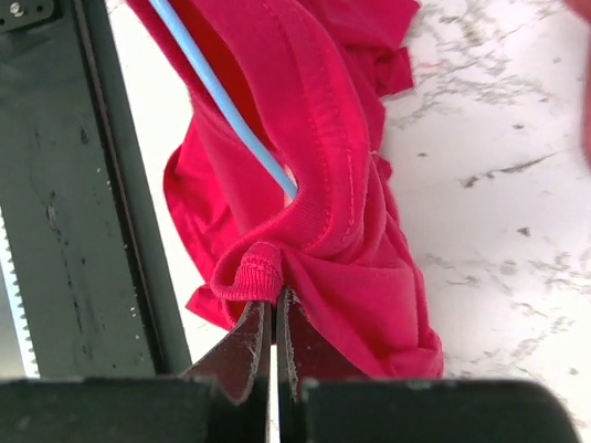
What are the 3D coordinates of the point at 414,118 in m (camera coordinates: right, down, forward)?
(0.099, -0.085, 0.366)

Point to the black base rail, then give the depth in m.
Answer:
[52, 194], 0.396 m

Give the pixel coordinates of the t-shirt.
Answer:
(306, 95)

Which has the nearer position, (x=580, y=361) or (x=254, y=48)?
(x=254, y=48)

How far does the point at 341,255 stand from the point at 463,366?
0.258 m

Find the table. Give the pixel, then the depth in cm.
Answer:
(515,250), 35.4 cm

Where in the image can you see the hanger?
(213, 83)

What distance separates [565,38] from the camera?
0.355 m

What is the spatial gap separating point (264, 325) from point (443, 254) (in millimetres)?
284

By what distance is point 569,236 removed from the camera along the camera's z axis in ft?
1.149

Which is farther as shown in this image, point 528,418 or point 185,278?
point 185,278

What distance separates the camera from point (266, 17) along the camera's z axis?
0.132 meters

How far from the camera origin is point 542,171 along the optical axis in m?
0.354

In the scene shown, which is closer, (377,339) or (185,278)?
(377,339)

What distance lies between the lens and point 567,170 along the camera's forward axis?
1.155 feet

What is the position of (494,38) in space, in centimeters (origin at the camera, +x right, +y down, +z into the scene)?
(16.2, -14.9, 36.1)

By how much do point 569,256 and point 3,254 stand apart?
0.501 m

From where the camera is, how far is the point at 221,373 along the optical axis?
7.8 centimetres

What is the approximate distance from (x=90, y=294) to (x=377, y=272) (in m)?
0.316

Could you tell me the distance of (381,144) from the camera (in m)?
0.364

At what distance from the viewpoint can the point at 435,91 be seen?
0.365 meters
